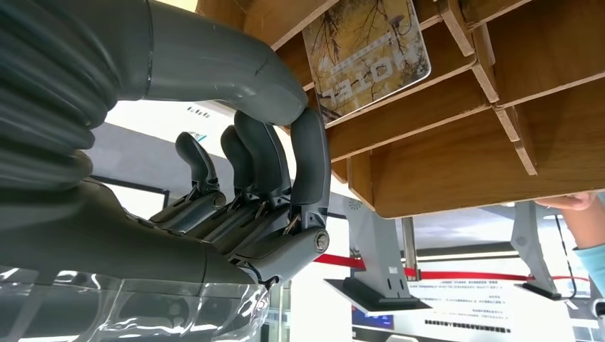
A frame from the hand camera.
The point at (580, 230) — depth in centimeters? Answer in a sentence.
I'd say 64.3cm.

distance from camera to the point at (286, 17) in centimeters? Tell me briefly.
Roughly 14.1cm.

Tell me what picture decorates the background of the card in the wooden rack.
Bare tree branches

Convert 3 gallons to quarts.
3 gallons is equal to 12 quarts.

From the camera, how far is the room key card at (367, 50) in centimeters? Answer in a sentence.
It's 12.6cm away.

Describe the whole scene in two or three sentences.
A dark grey robotic hand with jointed fingers reaches in from the left, next to a brown wooden rack divided into compartments that holds a card. Behind them is a bright indoor space with white panels, grey supports and a red band running across. Part of a person's arm shows at the right edge.

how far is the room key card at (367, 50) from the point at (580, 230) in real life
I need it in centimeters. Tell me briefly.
78.2cm or so.

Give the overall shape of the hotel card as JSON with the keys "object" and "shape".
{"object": "hotel card", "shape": "rectangle with rounded corners"}

